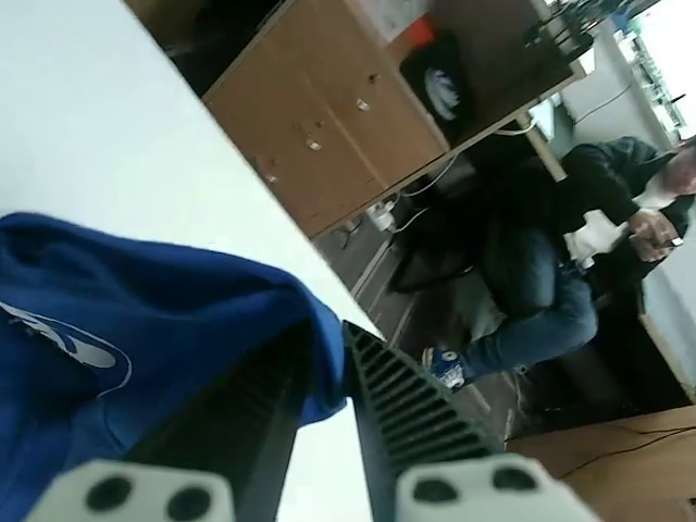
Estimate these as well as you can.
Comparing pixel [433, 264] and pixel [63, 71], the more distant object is pixel [433, 264].
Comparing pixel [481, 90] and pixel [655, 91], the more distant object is pixel [655, 91].
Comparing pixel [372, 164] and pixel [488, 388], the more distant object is pixel [488, 388].
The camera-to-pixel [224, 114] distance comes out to 1.67 m.
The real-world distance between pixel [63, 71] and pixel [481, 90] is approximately 1.32 m.
